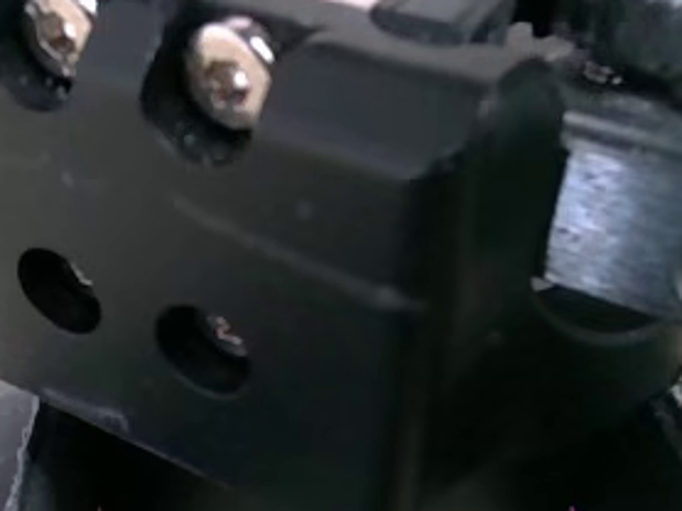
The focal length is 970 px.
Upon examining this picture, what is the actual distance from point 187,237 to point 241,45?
0.011 meters

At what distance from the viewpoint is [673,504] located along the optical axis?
70 millimetres

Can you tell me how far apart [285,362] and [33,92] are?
22 mm

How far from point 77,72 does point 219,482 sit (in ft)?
0.090

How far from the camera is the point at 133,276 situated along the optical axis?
5.8 cm

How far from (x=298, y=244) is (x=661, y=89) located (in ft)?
0.076

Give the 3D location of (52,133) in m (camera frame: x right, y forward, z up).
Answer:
(-0.017, 0.056, 0.007)

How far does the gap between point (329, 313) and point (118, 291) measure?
14 mm

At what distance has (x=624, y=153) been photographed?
56mm

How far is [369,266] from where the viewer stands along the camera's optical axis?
0.053m

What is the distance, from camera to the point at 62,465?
70 mm

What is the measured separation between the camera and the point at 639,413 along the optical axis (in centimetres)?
7.4

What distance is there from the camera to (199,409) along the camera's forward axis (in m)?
0.060

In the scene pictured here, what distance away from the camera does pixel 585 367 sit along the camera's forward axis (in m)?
0.063

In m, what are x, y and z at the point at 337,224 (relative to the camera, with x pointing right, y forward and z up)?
(0.000, 0.052, 0.002)

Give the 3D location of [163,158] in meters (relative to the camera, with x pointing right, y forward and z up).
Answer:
(-0.010, 0.054, 0.005)

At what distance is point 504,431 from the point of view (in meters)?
0.061
